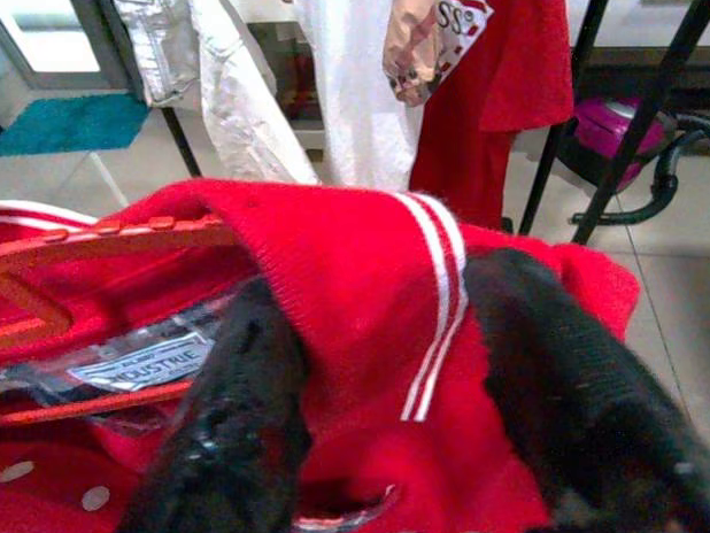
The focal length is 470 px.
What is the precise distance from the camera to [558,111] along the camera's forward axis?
55.5 cm

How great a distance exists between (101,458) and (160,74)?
0.65m

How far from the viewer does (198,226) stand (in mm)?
85

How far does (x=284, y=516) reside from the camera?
62mm

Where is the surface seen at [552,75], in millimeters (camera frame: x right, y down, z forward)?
(230, -223, 532)

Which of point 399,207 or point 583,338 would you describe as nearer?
point 583,338

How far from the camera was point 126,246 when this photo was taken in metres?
0.10

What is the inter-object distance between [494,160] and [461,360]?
628 mm

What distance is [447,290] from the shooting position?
0.10 meters

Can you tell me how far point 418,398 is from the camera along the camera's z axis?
123 millimetres

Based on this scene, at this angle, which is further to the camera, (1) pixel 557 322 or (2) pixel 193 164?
(2) pixel 193 164

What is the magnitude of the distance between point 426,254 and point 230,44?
617mm

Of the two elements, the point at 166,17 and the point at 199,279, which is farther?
the point at 166,17

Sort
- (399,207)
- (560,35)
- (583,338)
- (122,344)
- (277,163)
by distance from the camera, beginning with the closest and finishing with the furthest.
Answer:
(583,338) < (399,207) < (122,344) < (560,35) < (277,163)

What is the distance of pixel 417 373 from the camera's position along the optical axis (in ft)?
0.38

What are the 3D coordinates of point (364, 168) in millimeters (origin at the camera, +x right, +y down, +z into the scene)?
(17, -167, 786)

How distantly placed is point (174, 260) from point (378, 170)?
0.69 m

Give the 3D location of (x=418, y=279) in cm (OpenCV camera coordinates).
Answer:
(1.3, 0.3, 9.4)

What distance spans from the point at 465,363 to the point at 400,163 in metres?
0.66

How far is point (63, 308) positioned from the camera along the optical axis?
0.12m

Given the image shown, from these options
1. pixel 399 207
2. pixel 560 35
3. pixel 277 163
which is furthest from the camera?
pixel 277 163

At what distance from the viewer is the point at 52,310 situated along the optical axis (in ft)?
0.40

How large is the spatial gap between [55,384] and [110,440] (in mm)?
48
